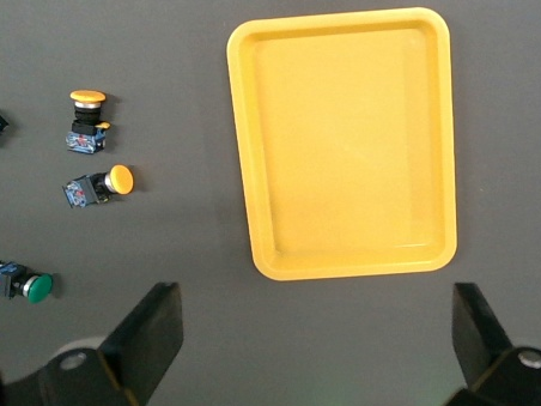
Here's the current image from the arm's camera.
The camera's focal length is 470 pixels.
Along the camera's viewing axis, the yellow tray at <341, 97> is 587 mm out.
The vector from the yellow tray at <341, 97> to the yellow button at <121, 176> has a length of 303 mm.
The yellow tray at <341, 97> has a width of 264 mm.
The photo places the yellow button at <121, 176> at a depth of 598 mm.
